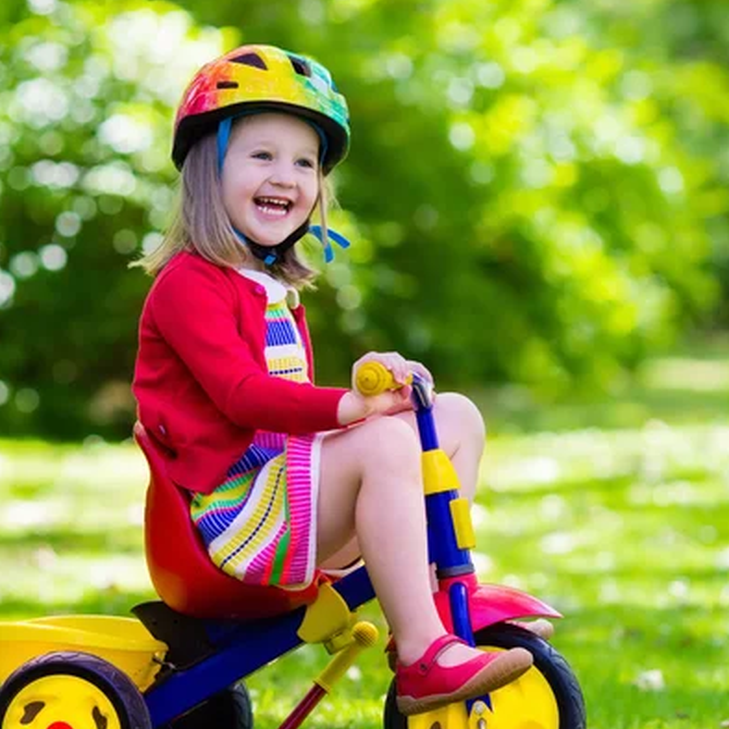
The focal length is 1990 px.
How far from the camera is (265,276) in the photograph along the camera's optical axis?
14.1 feet

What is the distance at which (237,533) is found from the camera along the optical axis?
405cm

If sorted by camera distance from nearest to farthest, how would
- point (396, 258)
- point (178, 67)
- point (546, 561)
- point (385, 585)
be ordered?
point (385, 585) < point (546, 561) < point (178, 67) < point (396, 258)

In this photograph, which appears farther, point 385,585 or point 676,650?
point 676,650

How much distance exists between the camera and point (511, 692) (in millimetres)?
4020

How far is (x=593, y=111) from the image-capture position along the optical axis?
51.3ft

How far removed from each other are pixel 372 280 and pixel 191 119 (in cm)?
825

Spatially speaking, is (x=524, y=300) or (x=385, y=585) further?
(x=524, y=300)

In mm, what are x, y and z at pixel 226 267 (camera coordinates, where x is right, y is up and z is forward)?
(-293, 206, 4224)

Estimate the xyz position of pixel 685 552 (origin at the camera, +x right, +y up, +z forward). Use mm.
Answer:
(1289, -755, 8019)

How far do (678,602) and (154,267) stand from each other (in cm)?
323

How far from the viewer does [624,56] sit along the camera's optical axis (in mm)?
18447

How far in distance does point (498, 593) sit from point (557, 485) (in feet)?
20.3

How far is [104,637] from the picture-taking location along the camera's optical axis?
423 cm

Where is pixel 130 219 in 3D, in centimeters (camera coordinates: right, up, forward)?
(-141, 87, 1197)

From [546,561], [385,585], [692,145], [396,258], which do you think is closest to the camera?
[385,585]

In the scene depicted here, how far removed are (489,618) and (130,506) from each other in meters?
5.35

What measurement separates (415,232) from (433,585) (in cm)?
1001

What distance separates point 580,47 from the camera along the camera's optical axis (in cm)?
1580

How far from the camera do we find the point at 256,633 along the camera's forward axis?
4.19 m

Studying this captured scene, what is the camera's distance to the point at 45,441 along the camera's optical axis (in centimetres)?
1214

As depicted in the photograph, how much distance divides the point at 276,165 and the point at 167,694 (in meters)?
1.15
